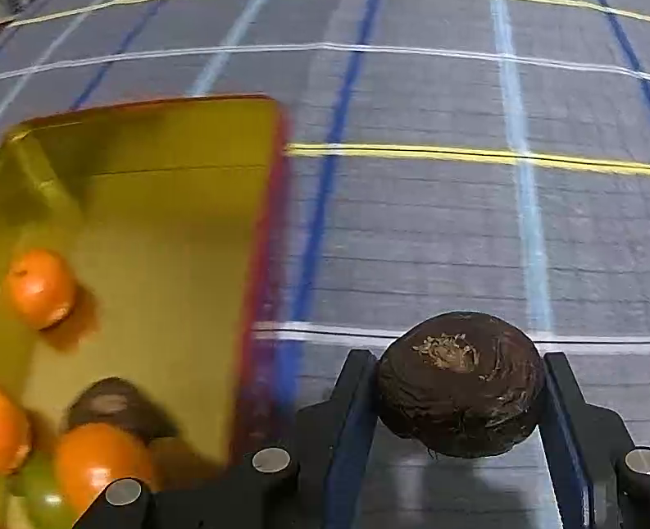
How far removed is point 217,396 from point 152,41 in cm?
31.0

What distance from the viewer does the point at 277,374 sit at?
8.03 inches

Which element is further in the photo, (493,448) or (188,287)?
(188,287)

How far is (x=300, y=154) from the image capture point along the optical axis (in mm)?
275

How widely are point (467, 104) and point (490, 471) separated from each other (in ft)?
0.697

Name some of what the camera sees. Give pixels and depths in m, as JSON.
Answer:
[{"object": "gold tin", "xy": [142, 146], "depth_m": 0.262}, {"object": "dark brown round fruit", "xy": [459, 394], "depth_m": 0.096}]

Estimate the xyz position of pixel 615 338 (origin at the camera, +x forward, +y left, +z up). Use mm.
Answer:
(190, -124, -34)

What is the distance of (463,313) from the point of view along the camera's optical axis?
116 mm

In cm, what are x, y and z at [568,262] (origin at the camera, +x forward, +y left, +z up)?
(21.5, -11.3, 0.0)

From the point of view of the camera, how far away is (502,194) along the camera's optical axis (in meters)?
0.242

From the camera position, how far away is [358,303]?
0.218 metres

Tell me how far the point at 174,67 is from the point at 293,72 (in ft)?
0.323

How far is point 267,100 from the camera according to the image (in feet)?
0.739

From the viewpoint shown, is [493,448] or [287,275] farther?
[287,275]

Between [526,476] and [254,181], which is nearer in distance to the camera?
[526,476]

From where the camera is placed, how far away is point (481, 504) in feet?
0.535

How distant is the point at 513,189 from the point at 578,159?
48 millimetres

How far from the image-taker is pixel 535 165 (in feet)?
0.825
